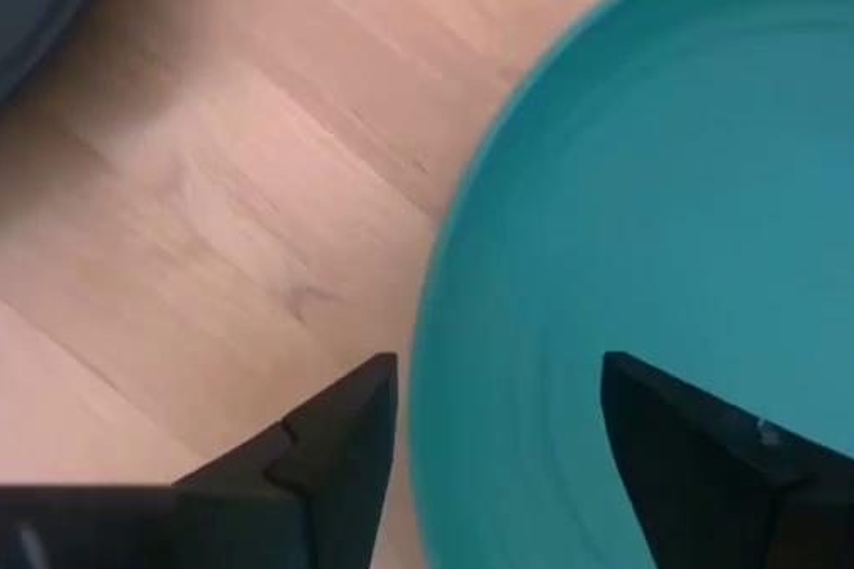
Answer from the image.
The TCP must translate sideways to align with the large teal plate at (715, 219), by 2.8 inches right.
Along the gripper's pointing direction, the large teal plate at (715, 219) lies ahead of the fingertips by 2.6 inches.
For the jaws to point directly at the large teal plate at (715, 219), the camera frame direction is up.
